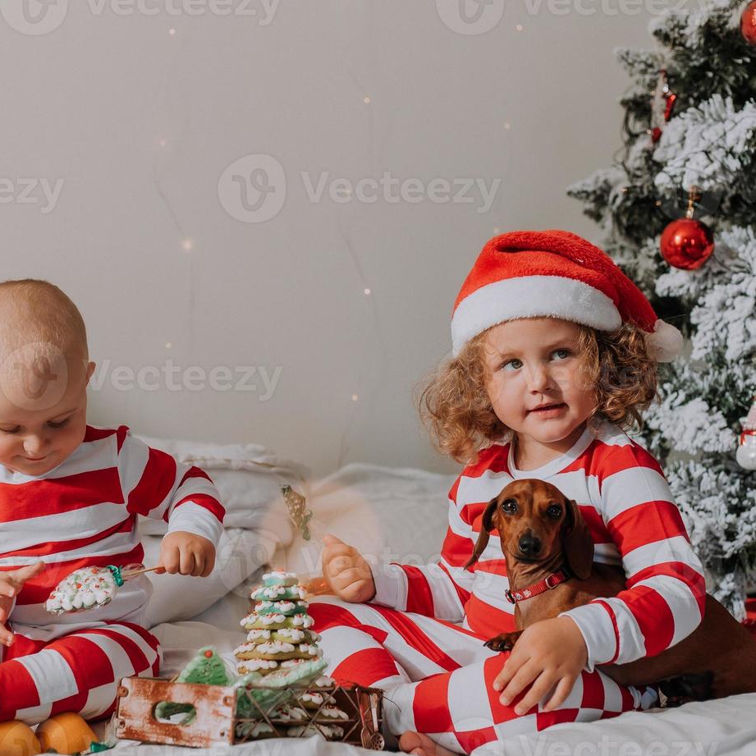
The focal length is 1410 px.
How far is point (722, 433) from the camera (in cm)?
182.7
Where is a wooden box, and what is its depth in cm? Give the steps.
Pixel: (236, 725)
Edge pixels: (118, 711), (378, 717)
Size in pixels = √((378 - 118)² + (717 - 711)²) = 260 px
Actual size ≈ 21.5 cm
Distance = focal length × actual size / size in pixels = 1410 × 21.5 / 260 = 116.6 cm
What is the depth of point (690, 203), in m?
1.81
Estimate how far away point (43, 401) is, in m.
1.28
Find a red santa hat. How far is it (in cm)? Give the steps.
Pixel: (555, 290)
Edge pixels: (468, 275), (680, 333)
Size in pixels = √((680 - 468)² + (333 - 275)²) = 220 px
Actual size ≈ 21.2 cm
Distance = focal length × actual size / size in pixels = 1410 × 21.2 / 220 = 135.9 cm
